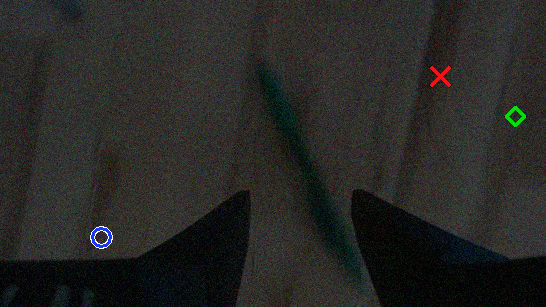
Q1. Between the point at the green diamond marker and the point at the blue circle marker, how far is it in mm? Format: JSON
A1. {"estimate_mm": 252}

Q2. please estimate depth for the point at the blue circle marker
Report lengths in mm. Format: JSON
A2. {"estimate_mm": 171}

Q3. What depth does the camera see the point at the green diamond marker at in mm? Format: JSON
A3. {"estimate_mm": 150}

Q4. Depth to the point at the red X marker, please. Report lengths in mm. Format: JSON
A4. {"estimate_mm": 152}

